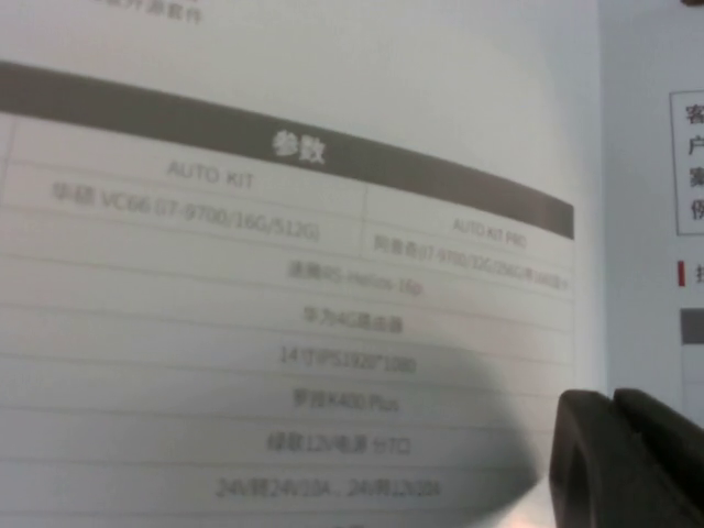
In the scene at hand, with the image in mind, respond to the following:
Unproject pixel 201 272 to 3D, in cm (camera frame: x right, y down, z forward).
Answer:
(-2.5, 0.0, 11.1)

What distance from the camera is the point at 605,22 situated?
0.154 meters

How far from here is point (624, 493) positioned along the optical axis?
0.079 m

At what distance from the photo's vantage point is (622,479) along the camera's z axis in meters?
0.082

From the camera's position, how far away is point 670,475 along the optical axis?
87 millimetres

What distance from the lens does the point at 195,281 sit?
111 mm

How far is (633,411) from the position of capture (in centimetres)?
10.1

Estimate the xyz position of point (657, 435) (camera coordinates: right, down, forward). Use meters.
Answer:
(0.043, 0.023, 0.094)

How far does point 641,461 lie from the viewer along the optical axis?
0.281 feet

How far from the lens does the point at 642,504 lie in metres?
0.076

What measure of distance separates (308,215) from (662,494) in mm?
69
